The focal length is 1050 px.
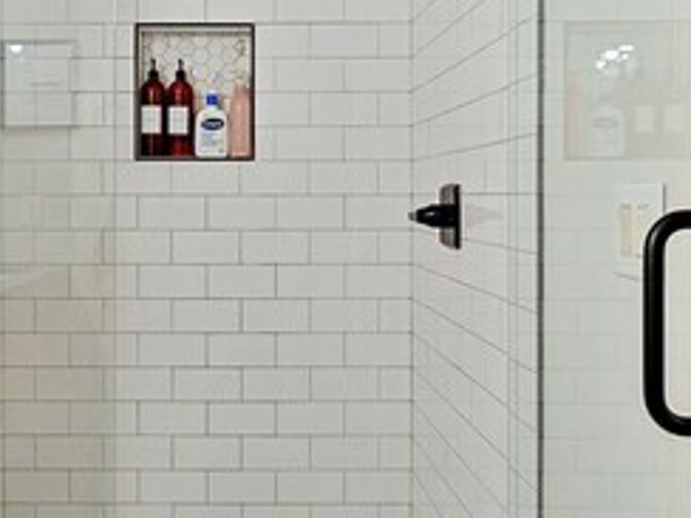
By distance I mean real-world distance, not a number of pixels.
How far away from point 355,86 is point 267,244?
1.87 ft

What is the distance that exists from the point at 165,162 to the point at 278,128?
37 centimetres

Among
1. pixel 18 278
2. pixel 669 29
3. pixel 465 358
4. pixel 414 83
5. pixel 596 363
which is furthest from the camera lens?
pixel 414 83

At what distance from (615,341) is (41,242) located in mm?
1130

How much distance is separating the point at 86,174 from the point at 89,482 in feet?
2.06

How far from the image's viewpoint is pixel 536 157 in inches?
71.7

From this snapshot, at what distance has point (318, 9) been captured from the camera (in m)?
3.27

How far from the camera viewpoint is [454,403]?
2657 millimetres

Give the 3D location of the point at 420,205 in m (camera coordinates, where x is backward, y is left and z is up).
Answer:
(-3.21, -0.22, 0.17)

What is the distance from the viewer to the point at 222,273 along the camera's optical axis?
10.7 ft

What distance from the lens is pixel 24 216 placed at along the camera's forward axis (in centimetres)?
200

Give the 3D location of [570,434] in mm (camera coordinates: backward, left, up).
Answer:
(-1620, -330, -260)

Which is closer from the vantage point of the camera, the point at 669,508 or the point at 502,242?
the point at 669,508

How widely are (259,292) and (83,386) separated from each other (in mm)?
1243

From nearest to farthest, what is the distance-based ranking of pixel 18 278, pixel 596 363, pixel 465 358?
pixel 596 363
pixel 18 278
pixel 465 358

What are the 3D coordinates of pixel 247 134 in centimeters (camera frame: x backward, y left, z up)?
(-328, 31, 40)

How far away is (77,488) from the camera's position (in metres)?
2.09

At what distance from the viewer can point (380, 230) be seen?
10.9 ft

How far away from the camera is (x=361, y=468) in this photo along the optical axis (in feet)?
10.9

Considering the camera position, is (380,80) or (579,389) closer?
(579,389)

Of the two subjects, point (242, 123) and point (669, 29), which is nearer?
point (669, 29)

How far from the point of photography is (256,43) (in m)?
3.26

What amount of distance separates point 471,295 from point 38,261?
0.99 metres
